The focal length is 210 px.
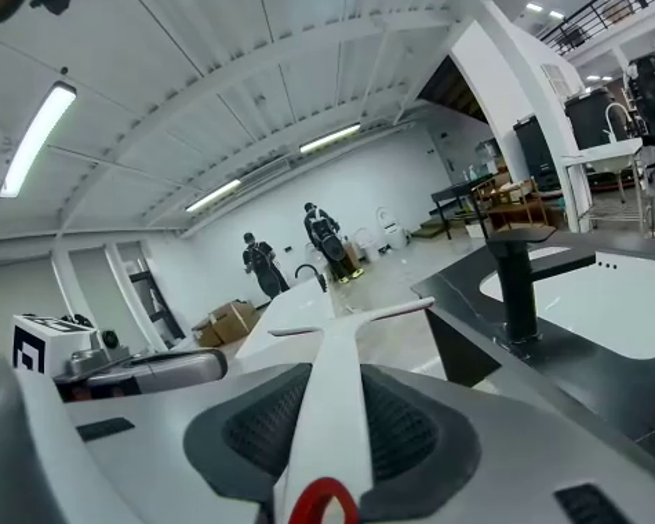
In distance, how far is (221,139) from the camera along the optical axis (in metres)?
2.66

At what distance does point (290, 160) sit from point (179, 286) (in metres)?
3.70

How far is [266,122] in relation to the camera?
278.8 cm

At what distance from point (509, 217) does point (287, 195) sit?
4.30 meters

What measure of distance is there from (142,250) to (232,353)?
273.8cm

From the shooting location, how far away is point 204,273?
5017mm

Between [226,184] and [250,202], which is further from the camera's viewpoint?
[250,202]

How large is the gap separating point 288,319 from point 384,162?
440.4 cm

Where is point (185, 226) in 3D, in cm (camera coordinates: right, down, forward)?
(-347.1, -86.2, 455.5)

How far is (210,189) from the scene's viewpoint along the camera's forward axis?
372.9 centimetres

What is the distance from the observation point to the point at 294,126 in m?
3.18

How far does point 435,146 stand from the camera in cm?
449.4

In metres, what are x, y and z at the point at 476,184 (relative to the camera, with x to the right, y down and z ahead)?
(1.925, -1.024, 2.266)

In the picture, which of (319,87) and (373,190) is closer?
(319,87)

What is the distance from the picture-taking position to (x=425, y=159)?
4538mm

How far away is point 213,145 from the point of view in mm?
2682

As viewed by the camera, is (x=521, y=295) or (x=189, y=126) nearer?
(x=521, y=295)
